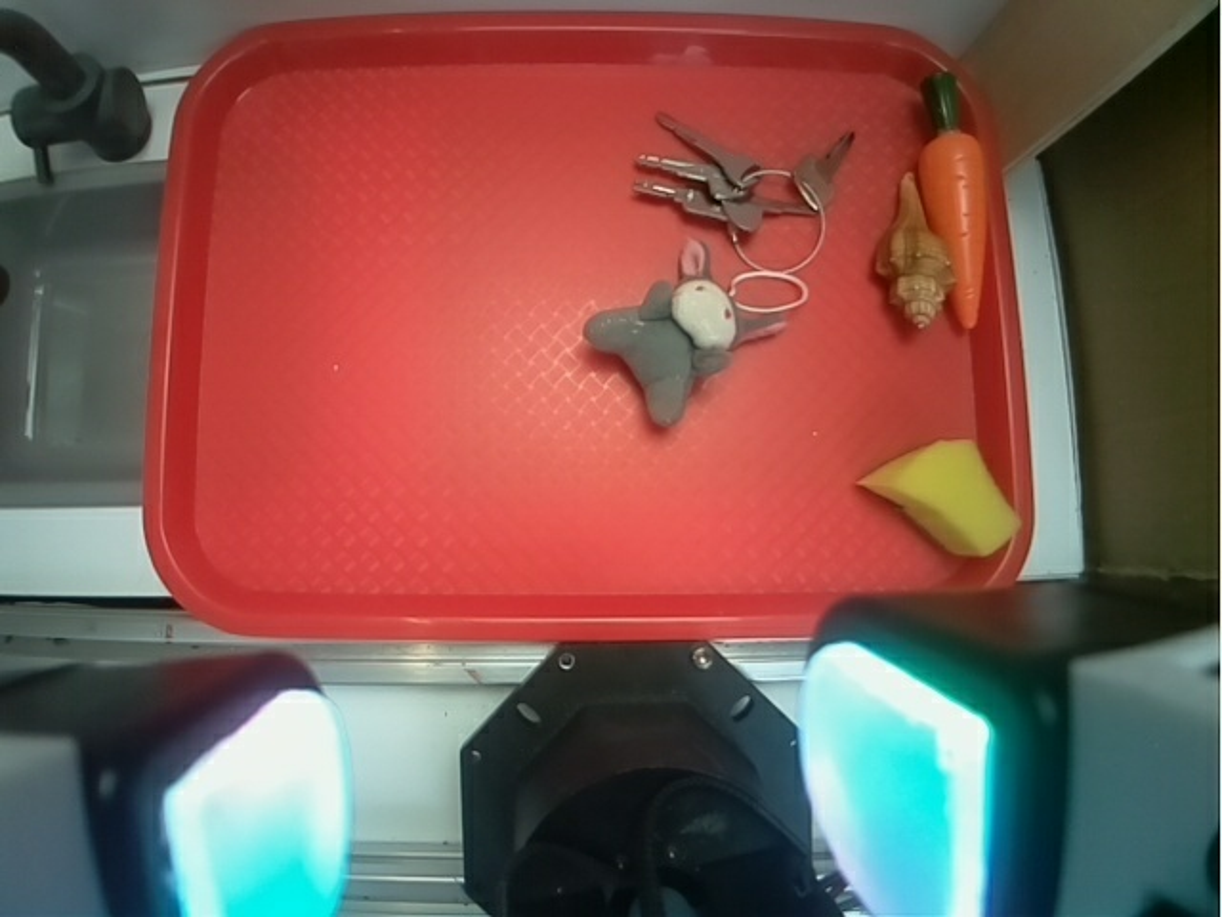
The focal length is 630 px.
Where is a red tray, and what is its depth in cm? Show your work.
Pixel: (382, 478)
Opposite edges: (155, 326), (1018, 326)
Size in the image = 1018 - 155 = 863 px
Actual size ≈ 41.4 cm
Depth = focal length · actual size / size in the image = 630 · 41.4 / 863 = 30.2 cm
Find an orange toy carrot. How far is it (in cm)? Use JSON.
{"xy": [953, 188], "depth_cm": 28.9}
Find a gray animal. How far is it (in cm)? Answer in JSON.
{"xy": [671, 341], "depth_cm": 27.1}
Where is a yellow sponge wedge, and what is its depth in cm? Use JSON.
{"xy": [946, 491], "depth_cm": 26.7}
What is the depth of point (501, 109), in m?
0.314
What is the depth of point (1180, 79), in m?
0.226
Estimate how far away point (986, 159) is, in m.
0.292
